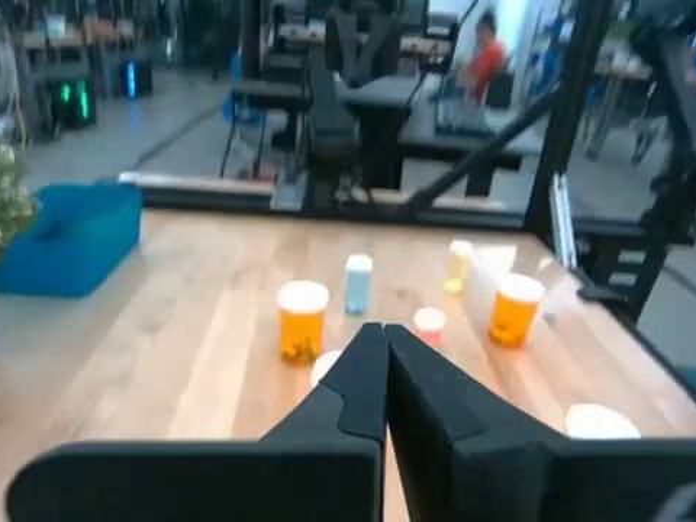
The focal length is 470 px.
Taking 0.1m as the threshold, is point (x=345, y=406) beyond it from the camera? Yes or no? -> no
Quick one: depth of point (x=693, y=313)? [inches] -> Maybe 85.0in.
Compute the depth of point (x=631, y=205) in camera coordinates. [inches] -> Estimated at 117.5in.
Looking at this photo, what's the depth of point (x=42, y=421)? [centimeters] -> The camera is 34.7cm from point (x=42, y=421).
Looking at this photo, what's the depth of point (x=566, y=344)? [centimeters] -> It's about 50.6cm away.
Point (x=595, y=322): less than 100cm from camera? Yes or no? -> yes
